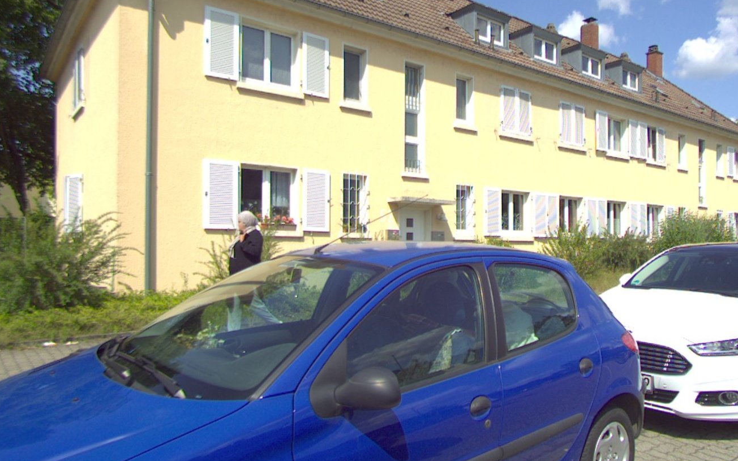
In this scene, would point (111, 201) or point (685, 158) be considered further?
point (685, 158)

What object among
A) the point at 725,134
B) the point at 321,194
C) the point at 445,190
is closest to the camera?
the point at 321,194

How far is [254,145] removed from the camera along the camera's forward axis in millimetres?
11802

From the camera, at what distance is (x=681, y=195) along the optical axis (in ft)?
71.8

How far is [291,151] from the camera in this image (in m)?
12.3

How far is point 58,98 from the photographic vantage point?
56.1 ft

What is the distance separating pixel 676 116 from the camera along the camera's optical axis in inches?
845

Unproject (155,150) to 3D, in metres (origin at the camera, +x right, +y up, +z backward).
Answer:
(-3.95, 1.43, -10.70)

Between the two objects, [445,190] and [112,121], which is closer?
[112,121]

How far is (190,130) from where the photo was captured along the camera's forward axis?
36.3 feet

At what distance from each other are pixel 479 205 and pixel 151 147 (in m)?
8.61

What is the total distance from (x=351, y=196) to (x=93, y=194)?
5569 millimetres

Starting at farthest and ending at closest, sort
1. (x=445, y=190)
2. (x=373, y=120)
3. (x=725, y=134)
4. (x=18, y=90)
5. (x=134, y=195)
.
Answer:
(x=725, y=134) → (x=18, y=90) → (x=445, y=190) → (x=373, y=120) → (x=134, y=195)

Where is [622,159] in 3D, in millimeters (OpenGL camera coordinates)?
(9020, 2430, -19500)

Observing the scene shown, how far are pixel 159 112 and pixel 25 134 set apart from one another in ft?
54.6

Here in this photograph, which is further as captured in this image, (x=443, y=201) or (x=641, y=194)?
(x=641, y=194)

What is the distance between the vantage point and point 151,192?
1056 centimetres

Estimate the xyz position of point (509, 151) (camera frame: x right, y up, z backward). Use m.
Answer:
(4.11, 2.21, -16.20)

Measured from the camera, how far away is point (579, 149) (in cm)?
1808

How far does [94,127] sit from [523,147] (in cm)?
1123

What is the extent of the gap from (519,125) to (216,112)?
355 inches

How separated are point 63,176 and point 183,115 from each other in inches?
184

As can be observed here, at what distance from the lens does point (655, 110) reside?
20.5 m
